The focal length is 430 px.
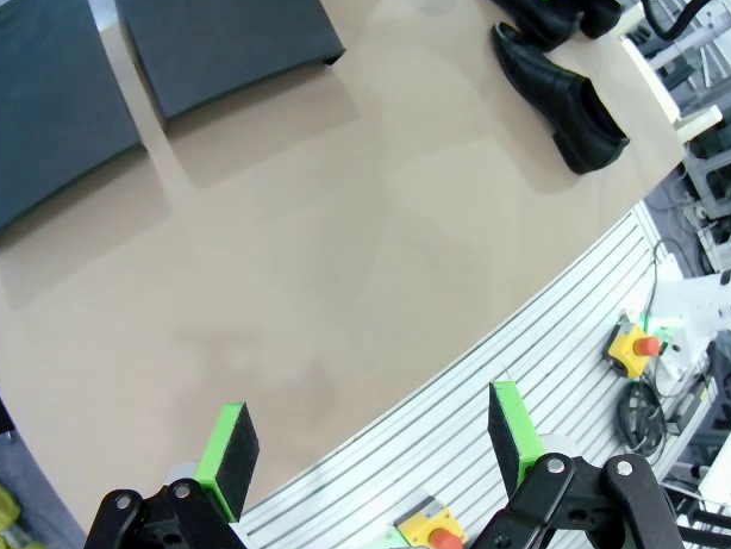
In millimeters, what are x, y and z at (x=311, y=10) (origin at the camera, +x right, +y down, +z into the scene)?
(-62, -301, 425)

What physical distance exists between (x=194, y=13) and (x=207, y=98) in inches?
4.13

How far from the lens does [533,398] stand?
668 millimetres

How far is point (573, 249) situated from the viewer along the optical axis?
56.7cm

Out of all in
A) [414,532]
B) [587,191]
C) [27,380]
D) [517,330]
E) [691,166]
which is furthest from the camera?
[691,166]

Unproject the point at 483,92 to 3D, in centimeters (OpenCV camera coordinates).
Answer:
(17.0, -26.2, 56.7)

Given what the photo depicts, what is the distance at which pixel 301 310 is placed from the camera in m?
0.451

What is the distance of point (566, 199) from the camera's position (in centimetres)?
57.8

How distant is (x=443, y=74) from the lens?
55.2 cm

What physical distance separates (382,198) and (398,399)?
0.230 m

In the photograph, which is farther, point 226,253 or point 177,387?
point 226,253

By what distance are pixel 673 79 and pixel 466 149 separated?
7.533 ft

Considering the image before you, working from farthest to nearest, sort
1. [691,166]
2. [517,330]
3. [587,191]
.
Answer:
[691,166] → [517,330] → [587,191]

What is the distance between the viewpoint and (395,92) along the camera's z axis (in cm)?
52.5

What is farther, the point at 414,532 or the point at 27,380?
the point at 414,532

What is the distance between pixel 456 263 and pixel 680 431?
0.701 metres

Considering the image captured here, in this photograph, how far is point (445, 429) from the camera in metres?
0.619

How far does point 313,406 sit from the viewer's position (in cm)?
43.8

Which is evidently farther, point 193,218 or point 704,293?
point 704,293

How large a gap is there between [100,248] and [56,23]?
0.257 meters

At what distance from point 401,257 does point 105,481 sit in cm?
41.8

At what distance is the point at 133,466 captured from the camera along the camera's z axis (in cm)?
37.4

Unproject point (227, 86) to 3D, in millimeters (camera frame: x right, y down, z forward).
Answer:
(-141, -193, 397)
